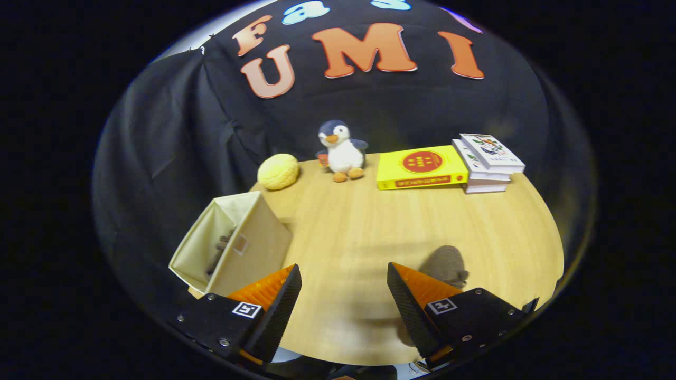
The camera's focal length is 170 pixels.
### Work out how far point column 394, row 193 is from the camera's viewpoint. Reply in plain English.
Along the camera's viewing axis, point column 394, row 193 is 0.475 m out.

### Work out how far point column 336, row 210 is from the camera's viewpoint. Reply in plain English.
Along the camera's viewing axis, point column 336, row 210 is 0.482 m out.

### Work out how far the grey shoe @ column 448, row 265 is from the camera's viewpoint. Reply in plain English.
Along the camera's viewing axis, the grey shoe @ column 448, row 265 is 0.228 m out.

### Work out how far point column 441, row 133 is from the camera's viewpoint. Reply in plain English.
Along the camera's viewing axis, point column 441, row 133 is 0.566 m out.

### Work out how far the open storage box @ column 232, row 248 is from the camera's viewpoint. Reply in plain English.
Along the camera's viewing axis, the open storage box @ column 232, row 248 is 0.234 m out.

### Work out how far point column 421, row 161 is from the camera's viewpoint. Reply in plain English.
Along the camera's viewing axis, point column 421, row 161 is 0.477 m out.

